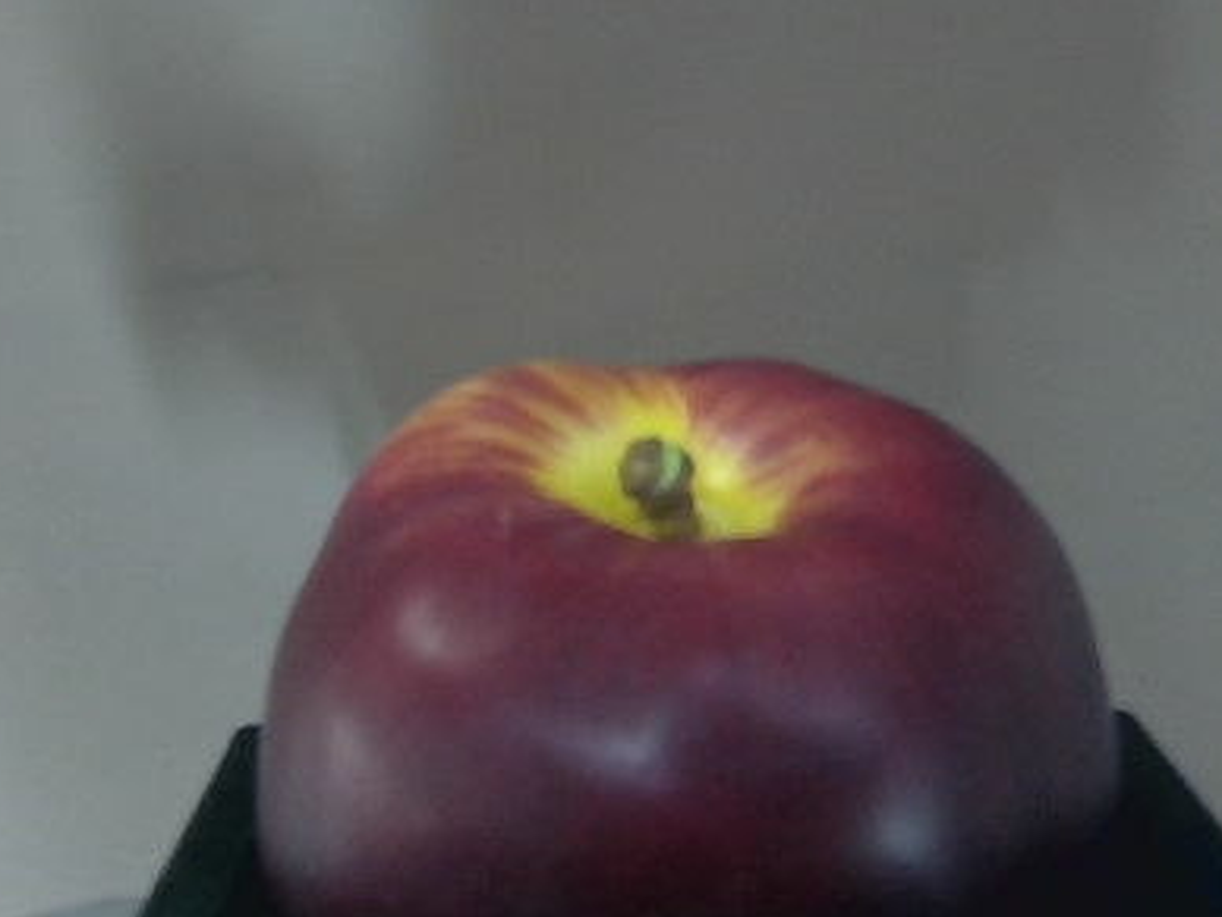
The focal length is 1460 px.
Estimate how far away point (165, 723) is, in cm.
21.4
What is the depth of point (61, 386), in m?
0.200
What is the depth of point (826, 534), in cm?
13.5
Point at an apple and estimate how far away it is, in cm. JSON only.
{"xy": [669, 663], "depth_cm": 12.6}
